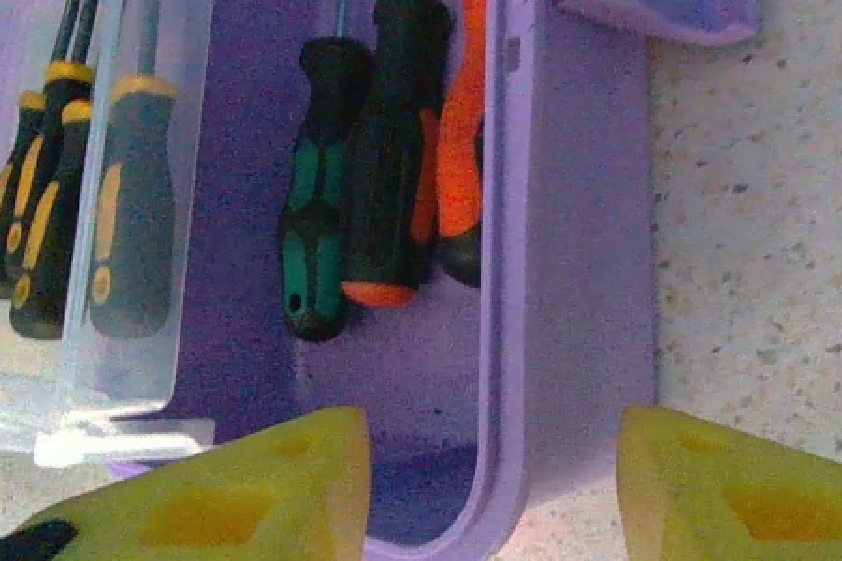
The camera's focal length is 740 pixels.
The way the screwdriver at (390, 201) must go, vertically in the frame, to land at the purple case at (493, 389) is down.
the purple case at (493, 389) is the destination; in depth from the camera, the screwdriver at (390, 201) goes closer
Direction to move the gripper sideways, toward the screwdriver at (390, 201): left.
